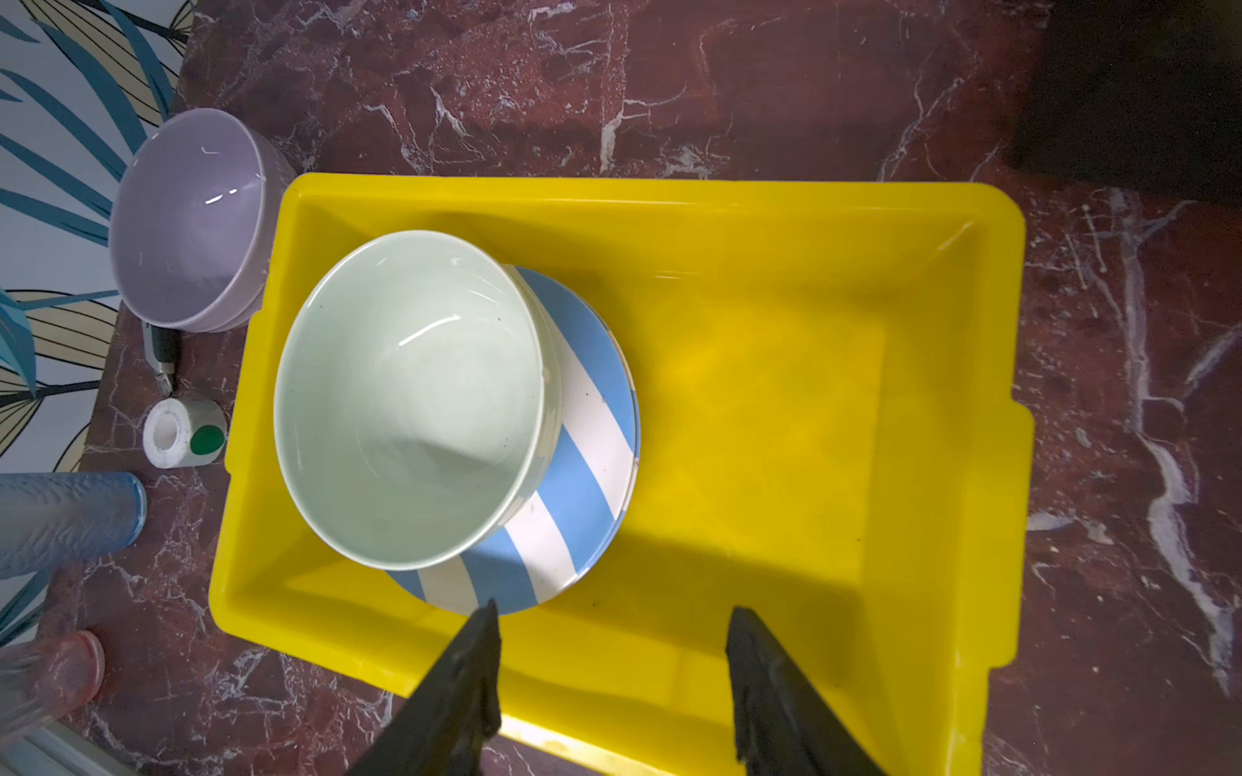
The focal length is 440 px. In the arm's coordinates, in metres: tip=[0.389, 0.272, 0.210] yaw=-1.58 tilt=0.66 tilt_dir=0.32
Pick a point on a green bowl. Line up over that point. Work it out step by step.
Green bowl: pixel (409, 396)
Going straight down, the gripper lands at: (676, 512)
Error right in the picture ≈ -0.160 m
Error up in the picture ≈ 0.069 m
Picture right, in the arm's axes = (cos(yaw), sin(yaw)) = (cos(-1.58), sin(-1.58)) = (-0.009, -1.000)
Picture up, in the arm's axes = (-sin(yaw), cos(yaw)) = (1.000, -0.009)
Move = error right · picture right + error up · picture up = -0.160 · (-0.009, -1.000) + 0.069 · (1.000, -0.009) = (0.070, 0.159) m
Target = tip + move = (0.389, 0.272) + (0.070, 0.159) = (0.459, 0.431) m
Length of the move = √(0.070² + 0.159²) = 0.174 m
Lined up before moving (within 0.02 m)? 0.174 ≥ 0.02, so no
